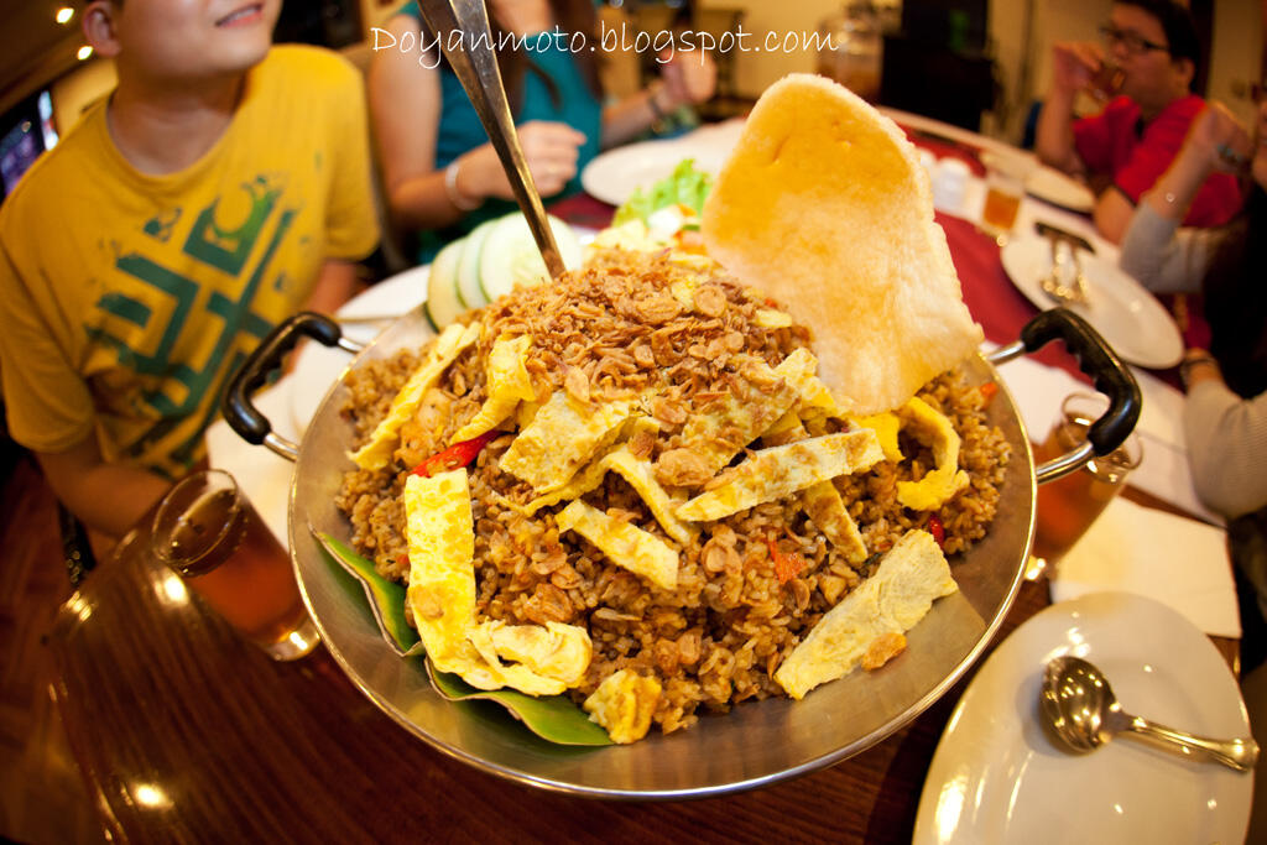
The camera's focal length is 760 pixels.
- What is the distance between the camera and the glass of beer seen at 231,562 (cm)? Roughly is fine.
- 52 cm.
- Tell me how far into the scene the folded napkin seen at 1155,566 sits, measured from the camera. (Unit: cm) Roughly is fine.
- 59 cm.
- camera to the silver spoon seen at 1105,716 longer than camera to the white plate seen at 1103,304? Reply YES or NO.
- NO.
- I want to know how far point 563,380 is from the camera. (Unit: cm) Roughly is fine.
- 45 cm.
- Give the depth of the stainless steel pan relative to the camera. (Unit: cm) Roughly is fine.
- 41 cm.
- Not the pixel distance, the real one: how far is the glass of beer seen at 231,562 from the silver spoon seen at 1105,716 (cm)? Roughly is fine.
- 57 cm.
